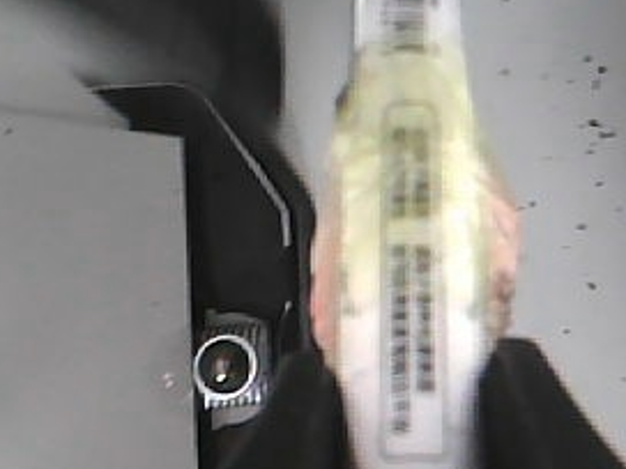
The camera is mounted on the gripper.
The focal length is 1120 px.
What's the depth of the marker @ (x=406, y=178) in this frame? (in mm) Roughly is fine. Just the number.
Answer: 119
Would you say the spot at pixel (x=123, y=240) lies more than 1300 millimetres from where the camera is? Yes or no?
Answer: No.
Checking: how far is the spot at pixel (x=383, y=419) from my camera right now? (in mm) Roughly is fine. Just the number.
Answer: 104
